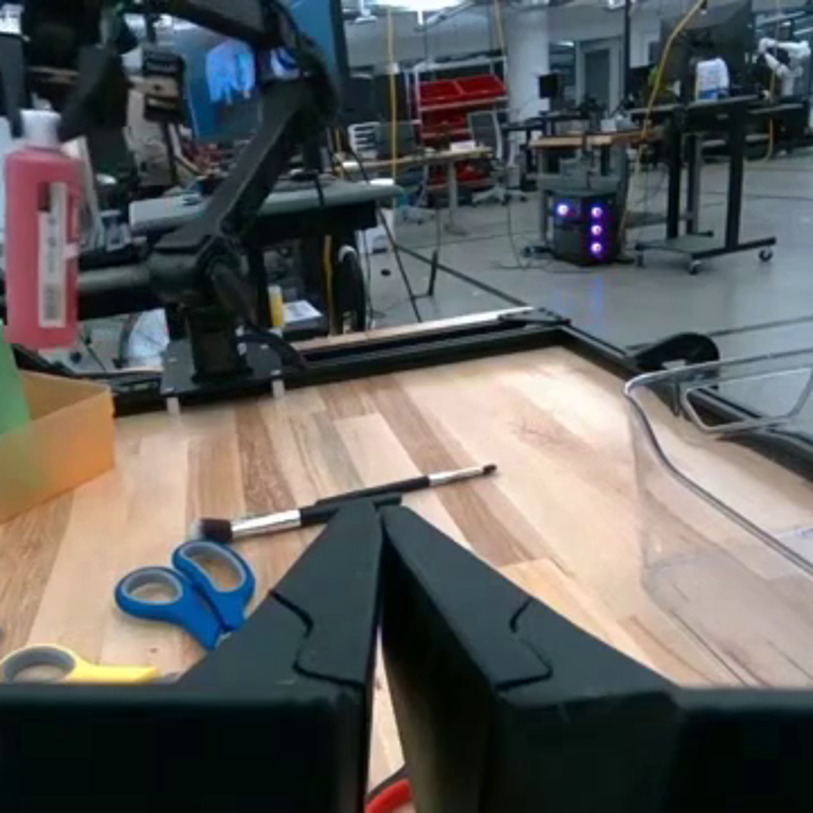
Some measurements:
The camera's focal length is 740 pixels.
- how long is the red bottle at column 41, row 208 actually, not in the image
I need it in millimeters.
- It comes to about 163 millimeters.
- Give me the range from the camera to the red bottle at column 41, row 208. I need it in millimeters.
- I'd say 500 millimeters.
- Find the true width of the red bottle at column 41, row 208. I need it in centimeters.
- Something like 5.0 centimeters.
